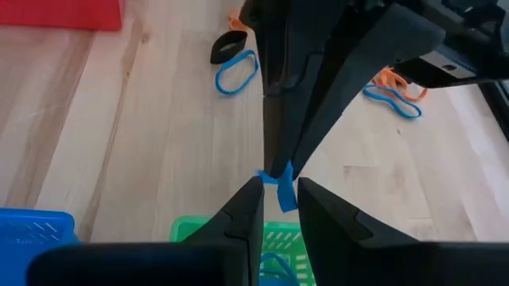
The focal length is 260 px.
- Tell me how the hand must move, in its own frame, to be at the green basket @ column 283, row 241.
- Right 1.1 cm, down 9.0 cm, forward 6.9 cm
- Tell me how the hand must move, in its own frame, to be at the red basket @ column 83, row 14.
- Left 19.8 cm, up 8.9 cm, forward 21.2 cm
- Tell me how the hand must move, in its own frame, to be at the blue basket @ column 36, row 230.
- Left 16.1 cm, down 6.2 cm, forward 4.7 cm
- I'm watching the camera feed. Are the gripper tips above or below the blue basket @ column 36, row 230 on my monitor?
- Above
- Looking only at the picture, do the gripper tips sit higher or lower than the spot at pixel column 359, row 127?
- Lower
